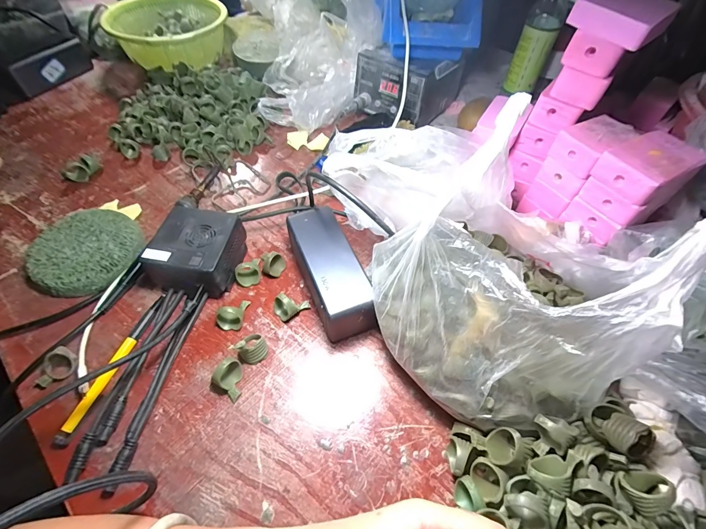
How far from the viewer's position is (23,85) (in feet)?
1.97

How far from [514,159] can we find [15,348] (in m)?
0.56

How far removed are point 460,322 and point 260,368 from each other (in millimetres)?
187

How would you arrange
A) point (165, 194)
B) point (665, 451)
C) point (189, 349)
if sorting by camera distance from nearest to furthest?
point (665, 451)
point (189, 349)
point (165, 194)

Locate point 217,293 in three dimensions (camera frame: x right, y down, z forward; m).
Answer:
(-0.141, 0.030, 0.353)

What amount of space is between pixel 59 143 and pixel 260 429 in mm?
542

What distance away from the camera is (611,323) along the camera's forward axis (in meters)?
0.18

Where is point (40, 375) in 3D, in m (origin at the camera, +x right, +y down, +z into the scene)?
(-0.280, 0.099, 0.304)

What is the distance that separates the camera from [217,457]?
0.886 feet

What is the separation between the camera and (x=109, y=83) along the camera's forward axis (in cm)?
62.8

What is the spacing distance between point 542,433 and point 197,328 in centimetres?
31.1

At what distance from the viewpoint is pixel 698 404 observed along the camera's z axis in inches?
9.25

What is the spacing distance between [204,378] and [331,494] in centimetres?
14.7

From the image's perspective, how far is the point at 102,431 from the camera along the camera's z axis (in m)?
0.27

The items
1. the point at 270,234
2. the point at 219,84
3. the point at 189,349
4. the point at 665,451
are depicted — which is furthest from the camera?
the point at 219,84

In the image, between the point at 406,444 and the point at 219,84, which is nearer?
the point at 406,444

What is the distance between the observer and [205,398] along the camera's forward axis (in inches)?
11.61

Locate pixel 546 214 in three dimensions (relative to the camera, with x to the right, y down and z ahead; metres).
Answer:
(0.224, -0.058, 0.391)

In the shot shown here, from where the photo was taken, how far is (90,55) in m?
0.67

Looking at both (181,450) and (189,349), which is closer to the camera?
(181,450)

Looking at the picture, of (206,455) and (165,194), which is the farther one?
(165,194)

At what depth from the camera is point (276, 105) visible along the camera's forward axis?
21.24 inches

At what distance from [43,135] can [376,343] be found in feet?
1.99
